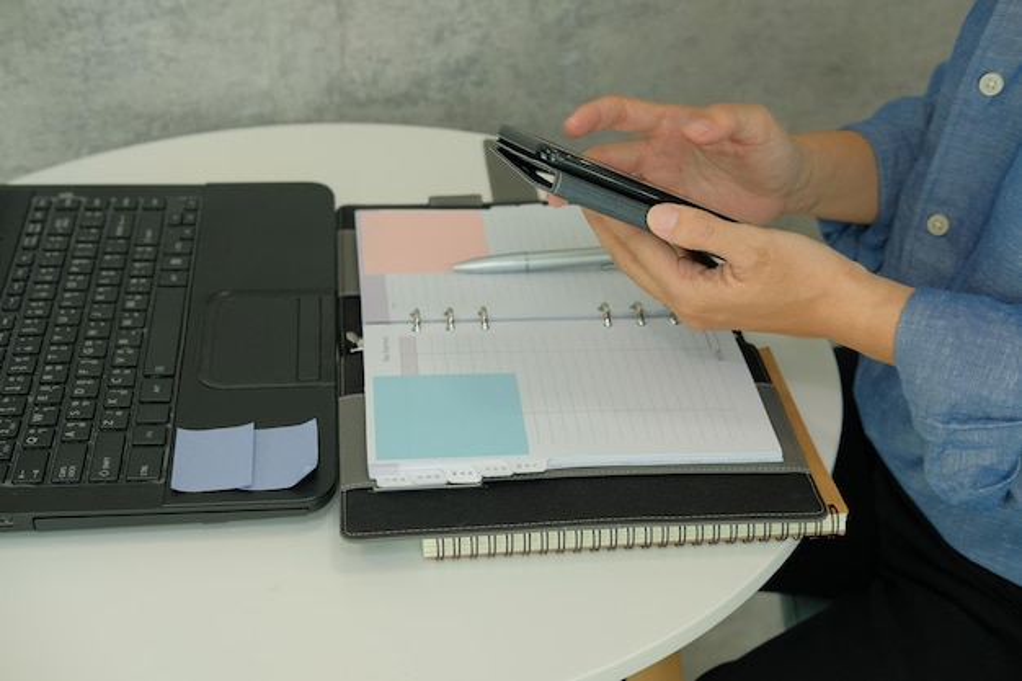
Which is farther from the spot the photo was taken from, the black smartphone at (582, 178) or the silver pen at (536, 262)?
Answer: the silver pen
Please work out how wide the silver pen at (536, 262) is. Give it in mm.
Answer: approx. 11 mm
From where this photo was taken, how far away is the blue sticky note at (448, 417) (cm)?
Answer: approx. 90.3 cm
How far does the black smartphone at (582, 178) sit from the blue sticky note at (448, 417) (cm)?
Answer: approx. 13.9 cm
